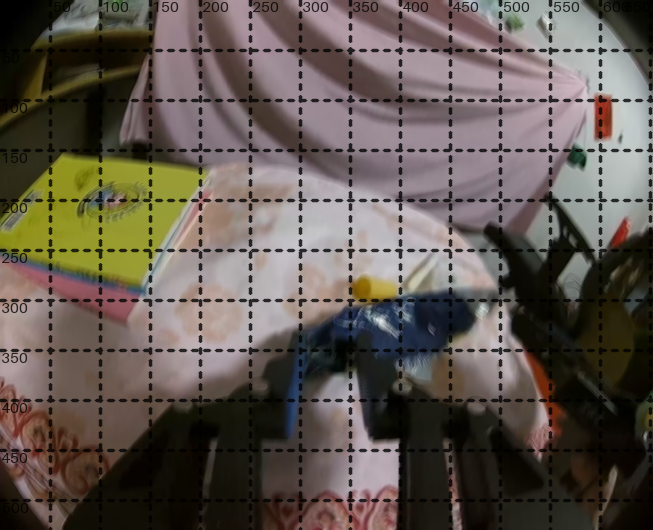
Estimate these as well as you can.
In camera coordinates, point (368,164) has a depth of 0.84 meters.
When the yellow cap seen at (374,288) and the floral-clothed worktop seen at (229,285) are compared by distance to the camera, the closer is the floral-clothed worktop.
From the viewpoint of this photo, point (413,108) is 0.70 meters away.
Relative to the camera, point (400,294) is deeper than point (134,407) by 0.11 meters.
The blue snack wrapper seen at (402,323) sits 0.14 meters from the camera.
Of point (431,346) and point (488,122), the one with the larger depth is point (488,122).
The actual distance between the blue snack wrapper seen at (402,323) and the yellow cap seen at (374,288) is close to 0.03 meters.
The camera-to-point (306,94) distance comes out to 0.64 meters.
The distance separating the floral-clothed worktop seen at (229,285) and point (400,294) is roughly 0.12 meters.
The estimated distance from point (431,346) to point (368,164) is 0.83 meters.
